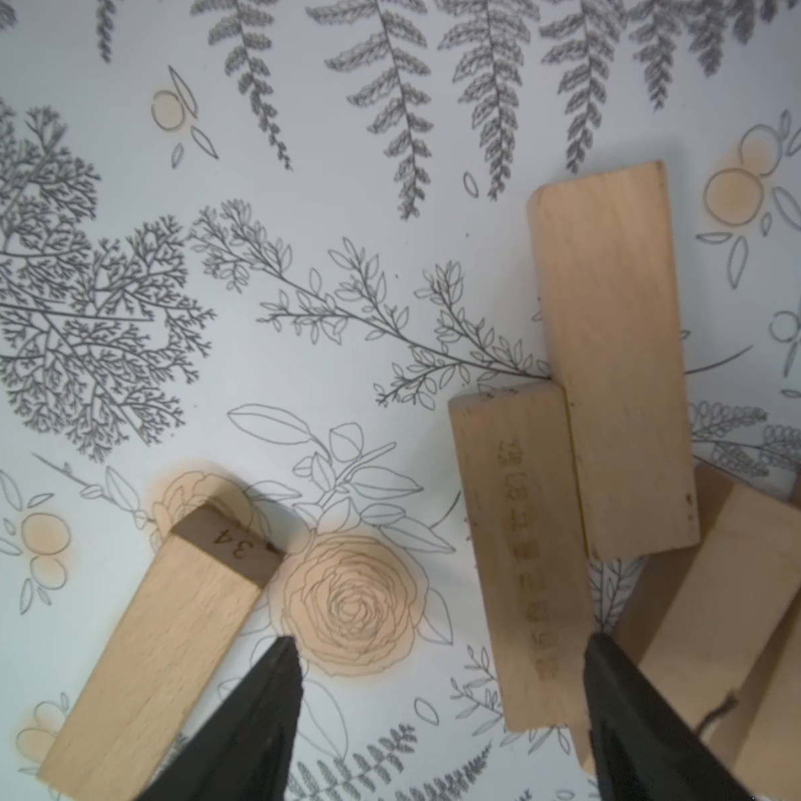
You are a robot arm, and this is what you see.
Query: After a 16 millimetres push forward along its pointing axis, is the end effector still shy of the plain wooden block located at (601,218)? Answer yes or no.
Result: Yes.
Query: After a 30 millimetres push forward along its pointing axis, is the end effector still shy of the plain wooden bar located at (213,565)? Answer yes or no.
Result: No.
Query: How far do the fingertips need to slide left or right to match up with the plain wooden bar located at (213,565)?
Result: For the plain wooden bar located at (213,565): 52 millimetres left.
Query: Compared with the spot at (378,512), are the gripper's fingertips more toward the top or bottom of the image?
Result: The gripper's fingertips are closer to the bottom edge than the spot at (378,512).
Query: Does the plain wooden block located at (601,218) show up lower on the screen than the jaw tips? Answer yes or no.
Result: No.
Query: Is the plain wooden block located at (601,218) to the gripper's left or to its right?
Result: It's right for the plain wooden block located at (601,218).
